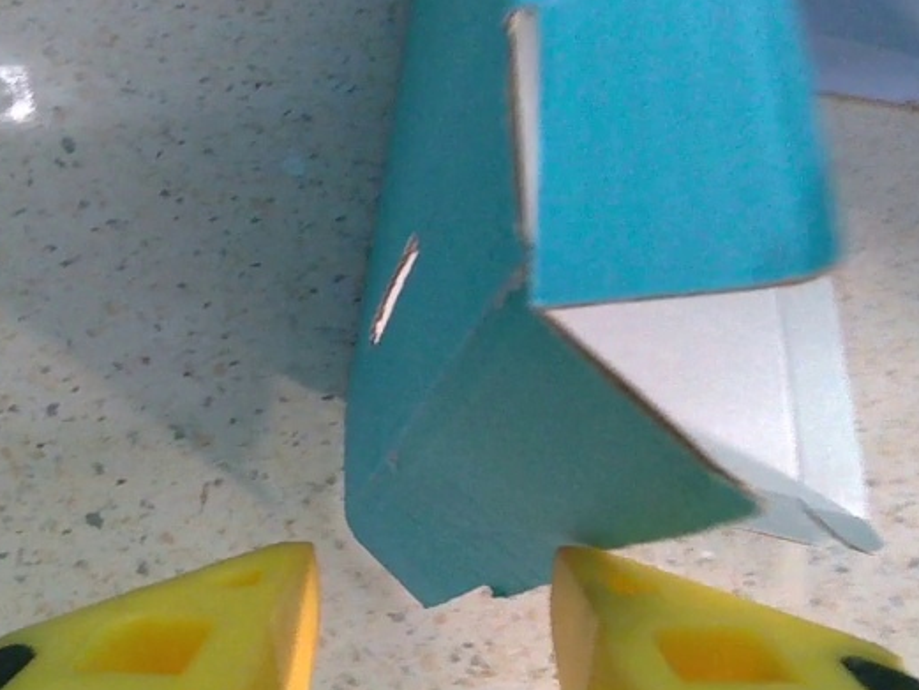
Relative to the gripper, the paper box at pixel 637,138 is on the right.
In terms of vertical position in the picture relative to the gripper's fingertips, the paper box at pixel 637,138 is further up.
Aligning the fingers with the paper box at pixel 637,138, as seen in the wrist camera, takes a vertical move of 2.4 in up.
